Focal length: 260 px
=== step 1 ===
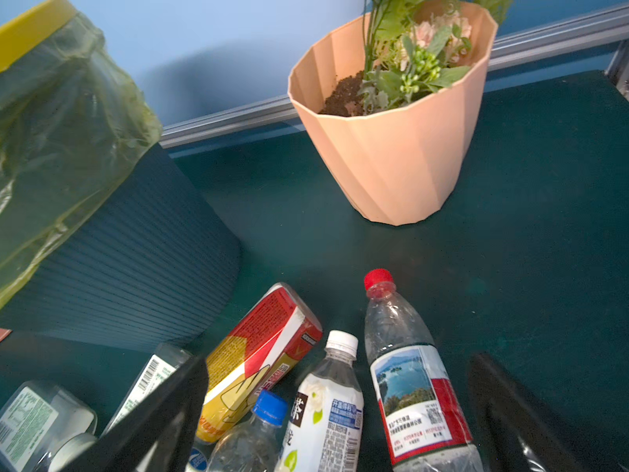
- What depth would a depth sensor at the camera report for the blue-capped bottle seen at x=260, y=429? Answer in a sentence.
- The camera is 25.0 cm from the blue-capped bottle seen at x=260, y=429.
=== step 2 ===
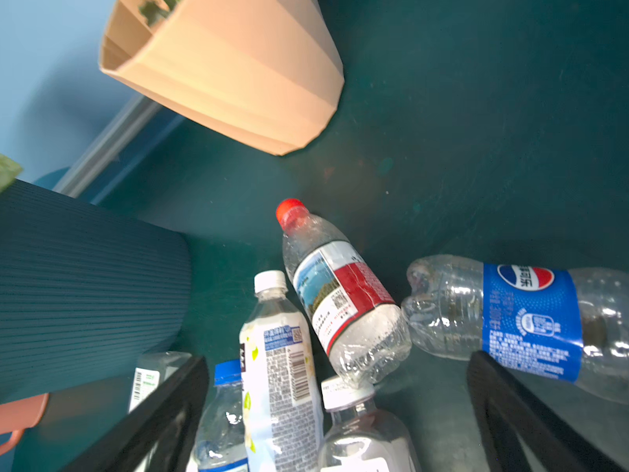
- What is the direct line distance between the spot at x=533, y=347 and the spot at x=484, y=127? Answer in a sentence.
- I get 16.9 cm.
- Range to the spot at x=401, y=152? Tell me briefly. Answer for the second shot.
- Maybe 25.5 cm.
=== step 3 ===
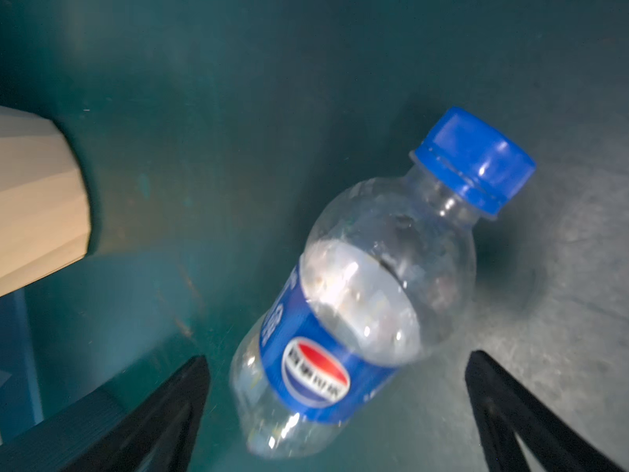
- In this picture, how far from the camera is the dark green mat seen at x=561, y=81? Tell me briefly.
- Looks like 8.5 cm.
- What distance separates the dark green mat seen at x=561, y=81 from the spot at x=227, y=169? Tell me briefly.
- Around 16.9 cm.
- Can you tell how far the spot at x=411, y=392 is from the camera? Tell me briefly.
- Somewhere near 14.6 cm.
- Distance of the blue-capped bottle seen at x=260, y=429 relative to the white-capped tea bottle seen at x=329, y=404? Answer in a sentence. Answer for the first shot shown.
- It's about 7.6 cm.
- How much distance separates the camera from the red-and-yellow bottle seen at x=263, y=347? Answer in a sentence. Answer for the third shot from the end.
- I'd say 26.3 cm.
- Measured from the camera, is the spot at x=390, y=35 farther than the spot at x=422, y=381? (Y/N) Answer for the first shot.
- Y.
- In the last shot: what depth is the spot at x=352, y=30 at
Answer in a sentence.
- I'd say 11.5 cm.
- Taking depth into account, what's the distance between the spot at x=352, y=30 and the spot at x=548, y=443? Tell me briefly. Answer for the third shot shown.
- Somewhere around 14.7 cm.
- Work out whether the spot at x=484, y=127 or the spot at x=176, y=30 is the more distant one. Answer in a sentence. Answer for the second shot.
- The spot at x=484, y=127 is the more distant one.
